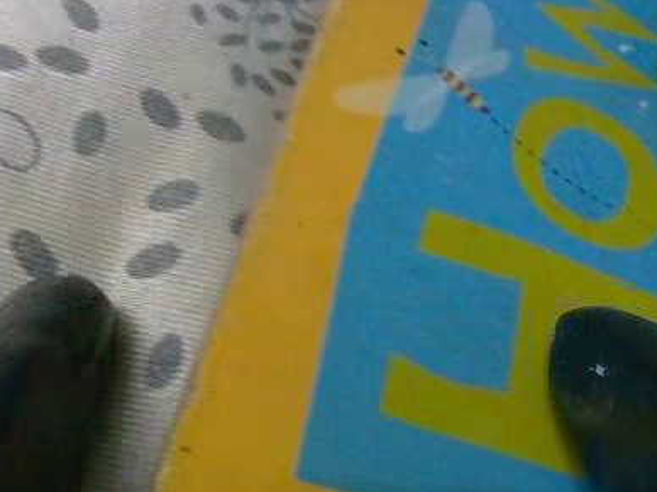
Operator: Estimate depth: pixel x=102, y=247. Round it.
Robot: Around 10 cm.
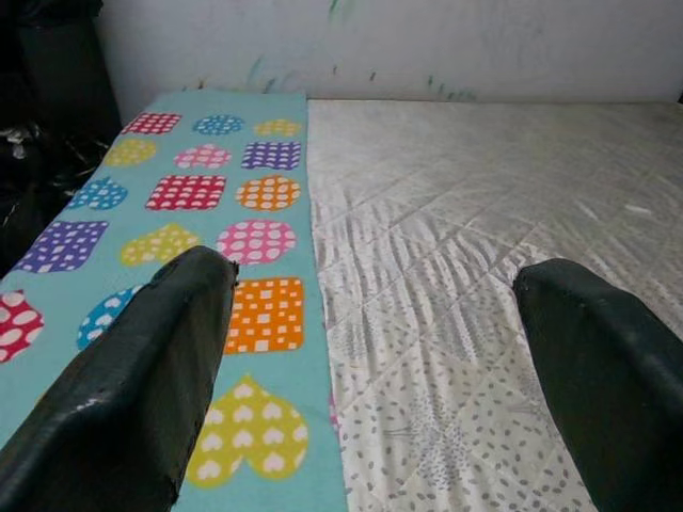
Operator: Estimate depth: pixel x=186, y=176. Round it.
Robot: Around 91 cm.
